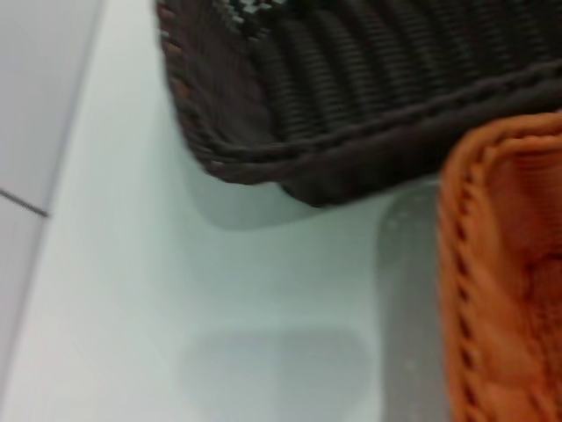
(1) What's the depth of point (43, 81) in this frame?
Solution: 0.523 m
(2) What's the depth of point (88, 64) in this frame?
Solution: 0.579 m
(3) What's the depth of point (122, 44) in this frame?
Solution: 0.536 m
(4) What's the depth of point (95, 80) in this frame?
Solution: 0.531 m
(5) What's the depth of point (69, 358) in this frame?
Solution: 0.425 m
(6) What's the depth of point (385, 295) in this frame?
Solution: 0.372 m
